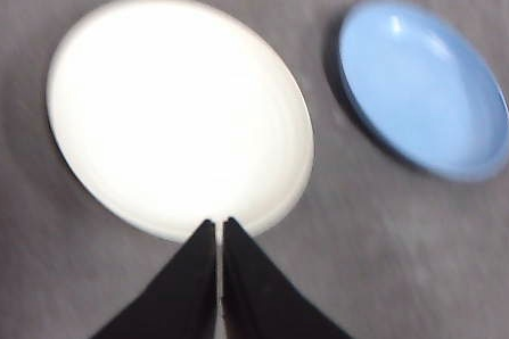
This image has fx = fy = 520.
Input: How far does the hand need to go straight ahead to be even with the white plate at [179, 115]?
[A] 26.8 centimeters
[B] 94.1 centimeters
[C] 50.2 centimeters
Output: A
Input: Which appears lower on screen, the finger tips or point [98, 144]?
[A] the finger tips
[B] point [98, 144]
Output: A
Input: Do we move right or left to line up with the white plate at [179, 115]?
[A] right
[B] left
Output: B
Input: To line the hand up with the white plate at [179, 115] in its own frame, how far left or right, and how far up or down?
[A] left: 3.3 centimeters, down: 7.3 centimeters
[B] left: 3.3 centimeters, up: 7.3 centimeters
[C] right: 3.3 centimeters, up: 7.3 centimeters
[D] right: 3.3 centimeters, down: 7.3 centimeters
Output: A
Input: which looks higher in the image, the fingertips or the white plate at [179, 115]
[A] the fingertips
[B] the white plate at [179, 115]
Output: B
